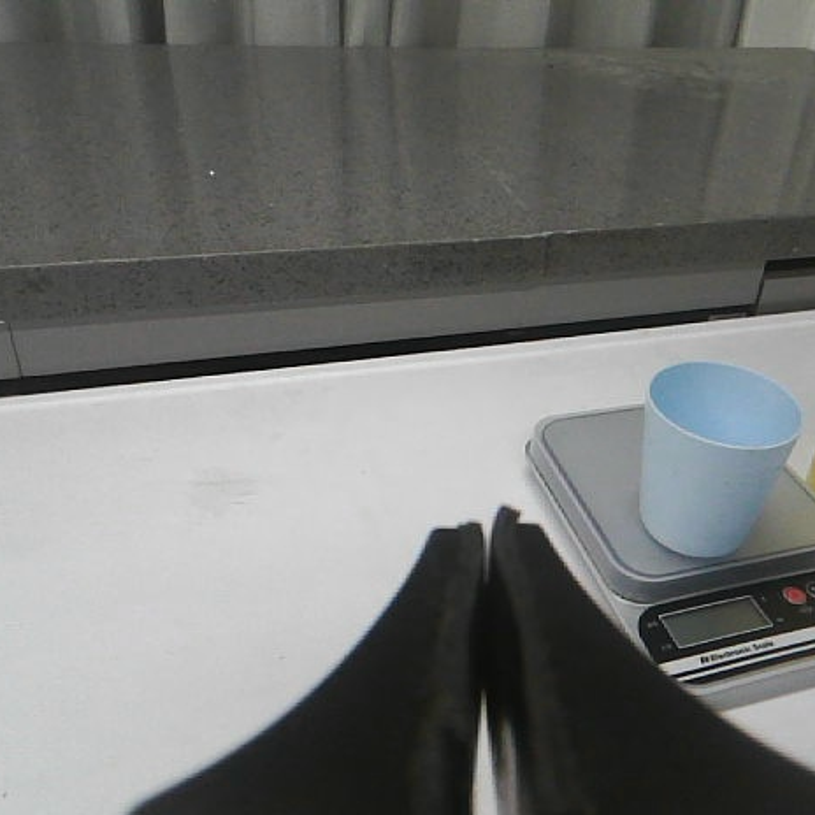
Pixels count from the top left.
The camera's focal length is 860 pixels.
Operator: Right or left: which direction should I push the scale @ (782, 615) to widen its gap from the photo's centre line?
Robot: Right.
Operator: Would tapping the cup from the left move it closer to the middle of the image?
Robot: No.
